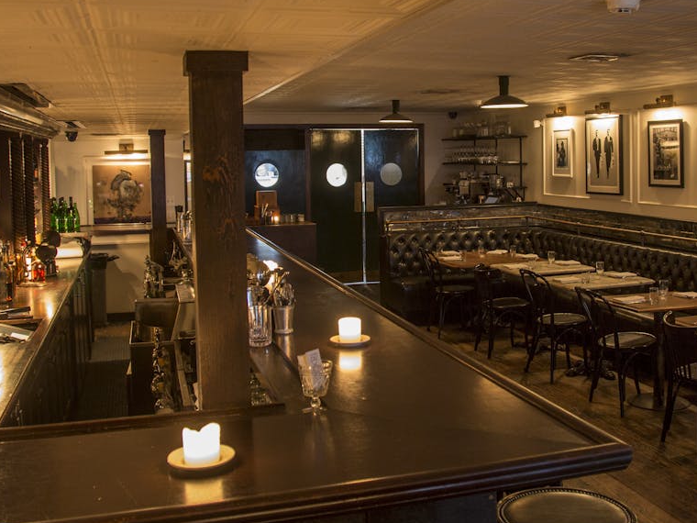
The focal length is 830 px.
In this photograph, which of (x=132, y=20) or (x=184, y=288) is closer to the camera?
(x=132, y=20)

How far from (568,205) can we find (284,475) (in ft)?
31.4

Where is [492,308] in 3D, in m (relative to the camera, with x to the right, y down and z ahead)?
(1.47, 0.48, 8.36)

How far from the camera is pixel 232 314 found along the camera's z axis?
287 centimetres

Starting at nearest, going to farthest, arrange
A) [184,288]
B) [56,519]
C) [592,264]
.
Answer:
[56,519] → [184,288] → [592,264]

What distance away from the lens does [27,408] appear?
4.58 metres

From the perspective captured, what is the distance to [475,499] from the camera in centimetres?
208

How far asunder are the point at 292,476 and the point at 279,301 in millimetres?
1854

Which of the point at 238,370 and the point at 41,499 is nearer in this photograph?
the point at 41,499

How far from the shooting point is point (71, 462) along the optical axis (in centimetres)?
220

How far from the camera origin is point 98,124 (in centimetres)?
907

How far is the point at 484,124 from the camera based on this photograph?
12617 millimetres

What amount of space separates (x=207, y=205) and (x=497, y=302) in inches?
243

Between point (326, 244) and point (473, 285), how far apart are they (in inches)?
179

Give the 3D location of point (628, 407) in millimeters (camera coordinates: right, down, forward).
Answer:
(2229, 1166, 6493)

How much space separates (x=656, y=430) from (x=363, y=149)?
28.8 ft

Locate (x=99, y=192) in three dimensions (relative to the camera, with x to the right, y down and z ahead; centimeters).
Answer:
(-359, -101, 1241)

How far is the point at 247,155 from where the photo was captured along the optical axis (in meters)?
13.4

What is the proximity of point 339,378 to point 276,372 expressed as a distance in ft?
1.03

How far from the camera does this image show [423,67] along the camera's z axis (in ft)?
22.1

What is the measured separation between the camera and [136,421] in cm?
254

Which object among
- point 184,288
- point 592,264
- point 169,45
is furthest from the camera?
point 592,264
